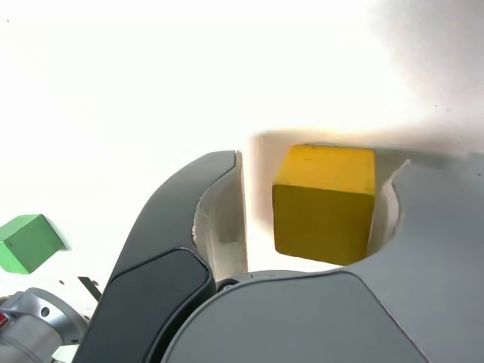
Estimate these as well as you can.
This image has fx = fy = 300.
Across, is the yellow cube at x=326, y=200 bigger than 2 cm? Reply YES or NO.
YES.
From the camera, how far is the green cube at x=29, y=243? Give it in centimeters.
27.0 cm or so.
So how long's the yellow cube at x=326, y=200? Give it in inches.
It's about 2.2 in long.
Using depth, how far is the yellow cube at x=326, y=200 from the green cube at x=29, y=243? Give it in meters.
Close to 0.281 m.
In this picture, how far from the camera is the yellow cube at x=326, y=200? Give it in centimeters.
About 11.3 cm.
